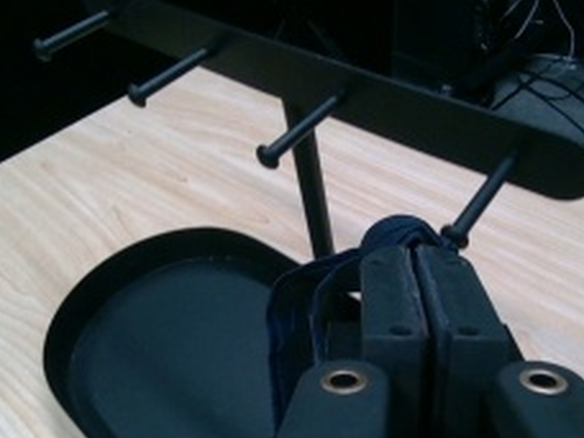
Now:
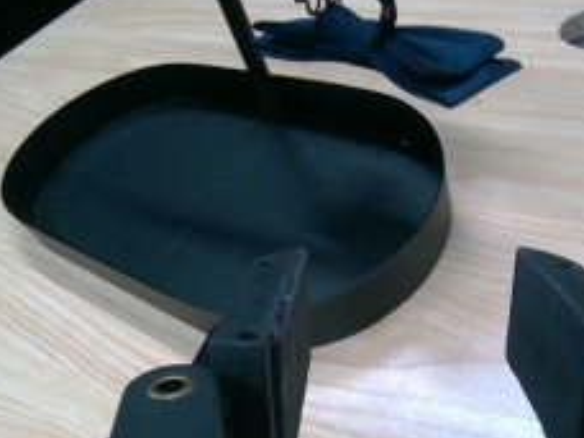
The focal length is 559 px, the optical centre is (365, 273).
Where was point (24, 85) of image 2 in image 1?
[78, 177]
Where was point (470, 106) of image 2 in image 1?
hidden
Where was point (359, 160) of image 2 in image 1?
hidden
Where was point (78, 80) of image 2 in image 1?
[134, 190]
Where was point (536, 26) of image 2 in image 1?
out of view
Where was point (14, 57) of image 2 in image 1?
[72, 135]
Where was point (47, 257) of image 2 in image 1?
[76, 430]
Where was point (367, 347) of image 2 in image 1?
out of view
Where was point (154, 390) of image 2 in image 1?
on the gripper
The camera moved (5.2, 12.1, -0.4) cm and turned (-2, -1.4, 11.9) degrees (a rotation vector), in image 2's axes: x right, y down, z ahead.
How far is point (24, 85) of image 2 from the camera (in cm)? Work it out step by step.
In image 1: (78, 177)
Lens distortion: small
Without the rotation = (78, 177) rotated by (2, 1.4, -11.9) degrees = (78, 218)
Shift in y = 218 − 85 = 133 px
Pixels from centre = 218 − 273 = -55 px
Depth = (focal length × move down − pixels from centre × move ahead) / shift = (559 × 12.1 − (-55) × (-0.4)) / 133 = (6763.9 − 22) / 133 = 6741.9 / 133 = 50.7 cm
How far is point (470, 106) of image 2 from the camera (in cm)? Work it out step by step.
In image 1: hidden, so can't triangulate
Depth by eye ≈ 32.7 cm
